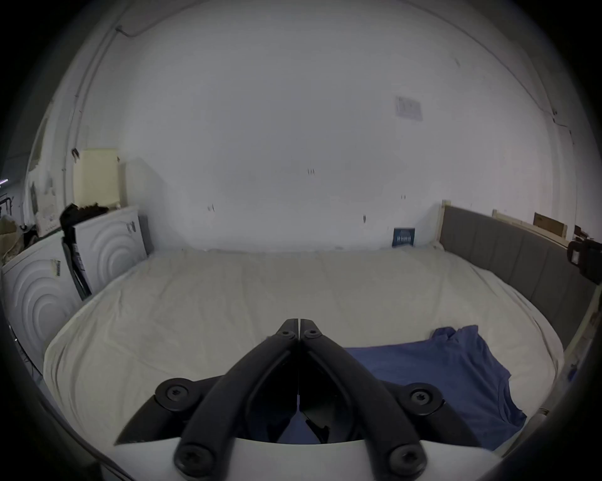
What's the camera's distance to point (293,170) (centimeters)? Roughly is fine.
about 99 cm
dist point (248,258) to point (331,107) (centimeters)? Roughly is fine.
about 101 cm
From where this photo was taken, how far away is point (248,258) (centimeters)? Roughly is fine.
about 91 cm
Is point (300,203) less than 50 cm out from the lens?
no
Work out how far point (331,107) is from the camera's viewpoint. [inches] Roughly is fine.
about 34 in
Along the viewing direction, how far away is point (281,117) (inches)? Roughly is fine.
about 35 in
